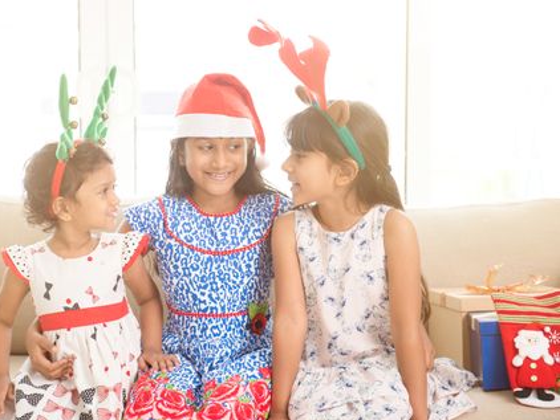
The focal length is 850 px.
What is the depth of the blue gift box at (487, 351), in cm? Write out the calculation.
Edge pixels: (479, 313), (492, 391)
Actual size: about 18.9 cm
Size in the image = sqrt((492 - 479)^2 + (391 - 313)^2) = 79 px
Distance = focal length * actual size / size in the image = 850 * 18.9 / 79 = 203.4 cm
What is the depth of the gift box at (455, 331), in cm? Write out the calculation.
Edge pixels: (461, 287), (461, 365)
Actual size: about 19.9 cm
Size in the image = 365 - 287 = 78 px
Distance = focal length * actual size / size in the image = 850 * 19.9 / 78 = 216.9 cm
